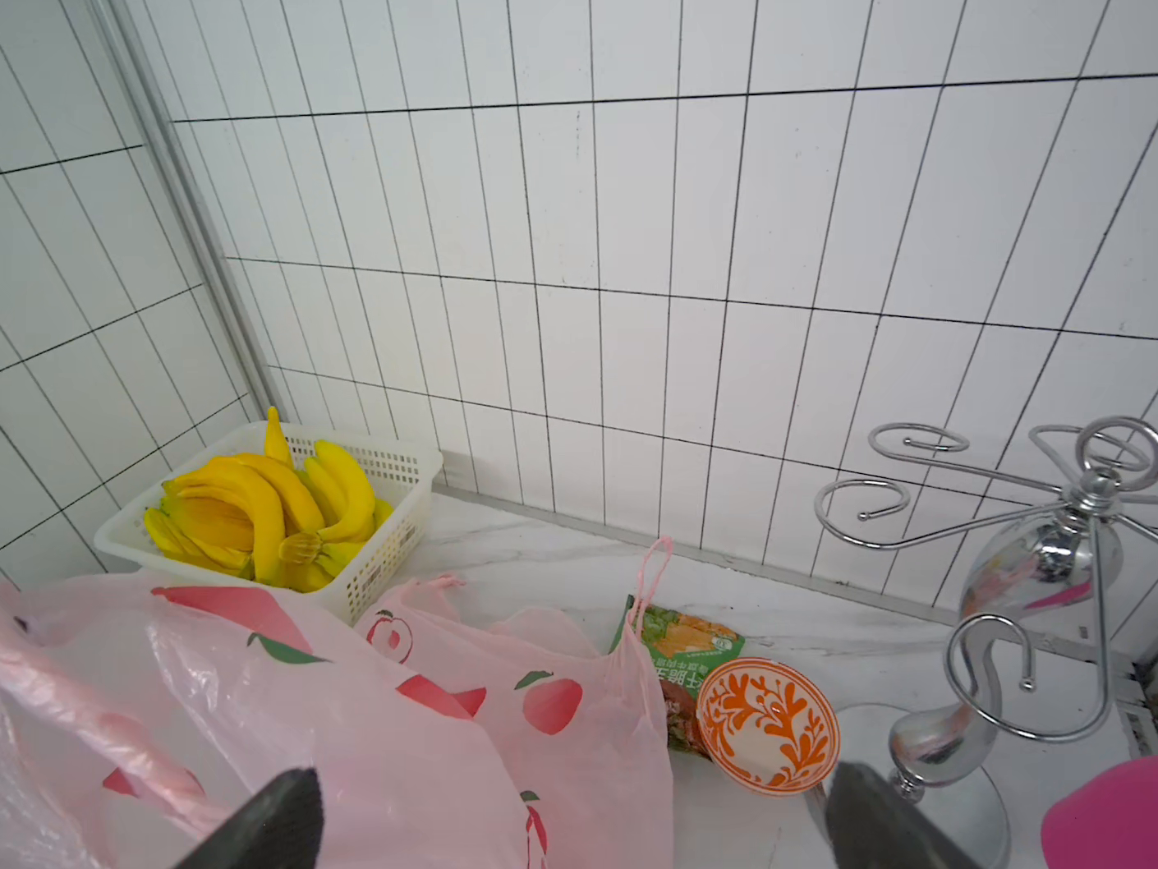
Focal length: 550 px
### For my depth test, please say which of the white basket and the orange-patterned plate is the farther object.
the white basket

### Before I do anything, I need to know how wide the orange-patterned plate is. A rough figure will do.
about 108 mm

